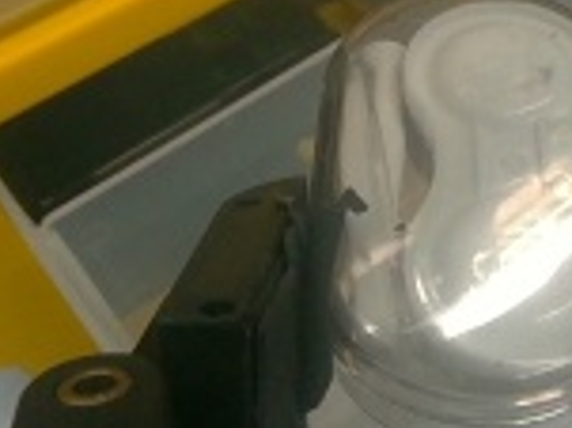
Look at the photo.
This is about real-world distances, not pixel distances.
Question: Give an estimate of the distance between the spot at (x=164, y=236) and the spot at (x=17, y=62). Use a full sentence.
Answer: The distance of the spot at (x=164, y=236) from the spot at (x=17, y=62) is about 4.2 cm.

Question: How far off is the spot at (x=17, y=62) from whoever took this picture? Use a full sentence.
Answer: The depth of the spot at (x=17, y=62) is 14.2 cm.

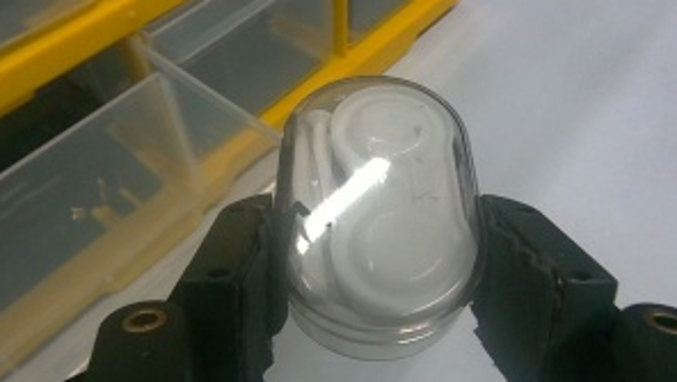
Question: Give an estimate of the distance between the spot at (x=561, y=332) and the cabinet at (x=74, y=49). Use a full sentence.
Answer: The distance of the spot at (x=561, y=332) from the cabinet at (x=74, y=49) is about 16.8 cm.

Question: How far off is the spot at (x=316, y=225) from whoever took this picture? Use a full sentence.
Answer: The depth of the spot at (x=316, y=225) is 8.7 cm.

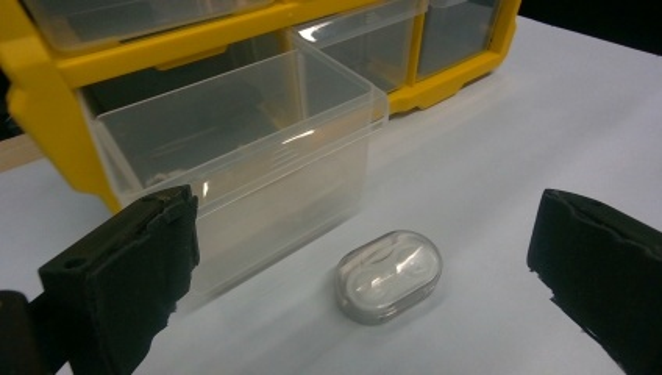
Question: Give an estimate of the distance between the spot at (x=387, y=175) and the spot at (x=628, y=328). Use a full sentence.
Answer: The distance of the spot at (x=387, y=175) from the spot at (x=628, y=328) is about 20.4 cm.

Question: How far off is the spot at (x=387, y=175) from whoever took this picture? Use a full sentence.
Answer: The depth of the spot at (x=387, y=175) is 26.6 cm.

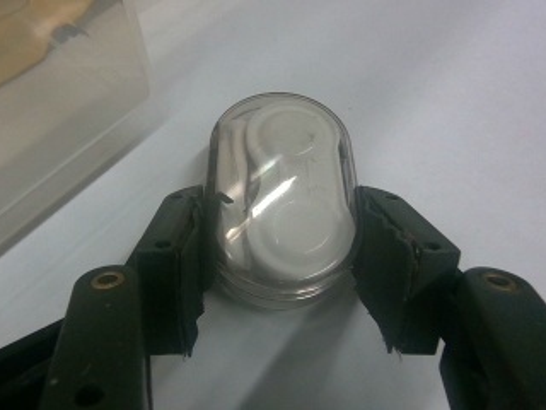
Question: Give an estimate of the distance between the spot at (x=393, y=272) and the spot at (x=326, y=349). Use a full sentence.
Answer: The distance of the spot at (x=393, y=272) from the spot at (x=326, y=349) is about 3.7 cm.

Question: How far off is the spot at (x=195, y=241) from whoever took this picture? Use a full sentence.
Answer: The depth of the spot at (x=195, y=241) is 8.1 cm.

